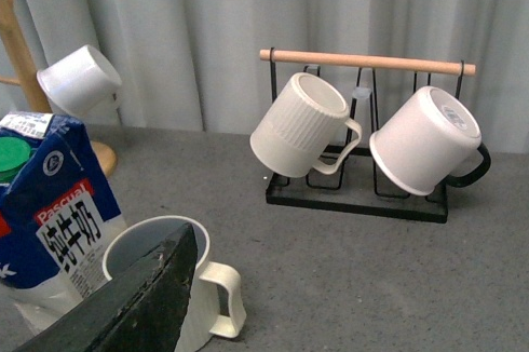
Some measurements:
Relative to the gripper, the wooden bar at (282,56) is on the left.
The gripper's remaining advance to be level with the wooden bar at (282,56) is 0.41 metres.
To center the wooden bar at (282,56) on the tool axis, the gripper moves 0.07 metres left and 0.10 metres down.
